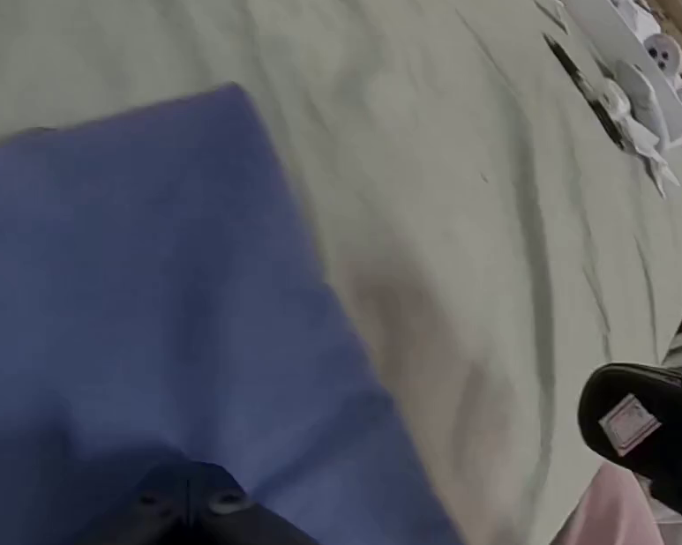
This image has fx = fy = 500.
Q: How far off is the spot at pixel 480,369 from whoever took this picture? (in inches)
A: around 8.9 inches
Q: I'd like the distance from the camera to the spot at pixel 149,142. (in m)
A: around 0.164 metres
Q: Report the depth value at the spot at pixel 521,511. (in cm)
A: around 21.3 centimetres
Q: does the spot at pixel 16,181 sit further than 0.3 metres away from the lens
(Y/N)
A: N
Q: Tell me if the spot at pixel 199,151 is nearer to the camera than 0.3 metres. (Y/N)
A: Y
